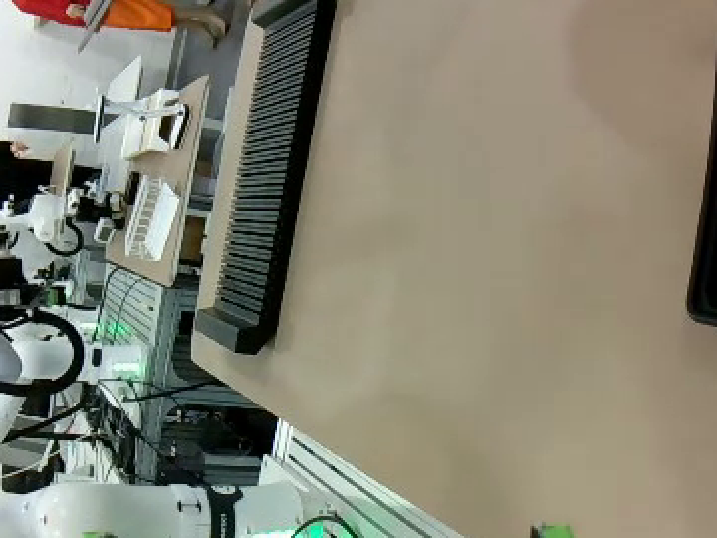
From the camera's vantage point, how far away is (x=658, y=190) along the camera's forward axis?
0.409 metres

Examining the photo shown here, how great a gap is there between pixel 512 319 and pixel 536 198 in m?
0.089

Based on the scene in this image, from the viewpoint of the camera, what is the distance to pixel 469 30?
60.7cm

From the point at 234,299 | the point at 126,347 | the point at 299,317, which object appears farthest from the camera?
the point at 126,347

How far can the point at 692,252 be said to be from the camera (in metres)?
0.383

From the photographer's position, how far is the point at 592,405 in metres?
0.426

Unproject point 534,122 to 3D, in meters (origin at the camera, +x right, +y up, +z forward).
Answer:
(0.132, 0.110, 0.518)

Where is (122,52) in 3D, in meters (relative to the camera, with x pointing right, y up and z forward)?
(-1.738, 1.657, 5.029)

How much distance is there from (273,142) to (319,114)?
0.088 metres

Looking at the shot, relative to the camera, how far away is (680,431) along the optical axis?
0.366 metres

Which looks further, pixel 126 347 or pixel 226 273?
pixel 126 347

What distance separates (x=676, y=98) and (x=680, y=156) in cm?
3.8

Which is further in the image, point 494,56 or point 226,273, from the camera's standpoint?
point 226,273

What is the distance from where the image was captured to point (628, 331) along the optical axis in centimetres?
41.2

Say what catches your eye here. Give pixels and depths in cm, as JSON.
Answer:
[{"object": "rack", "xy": [269, 150], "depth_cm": 90.7}]

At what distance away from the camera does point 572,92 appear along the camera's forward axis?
0.486 metres

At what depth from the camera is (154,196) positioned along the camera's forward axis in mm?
2104

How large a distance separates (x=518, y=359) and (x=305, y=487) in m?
0.620
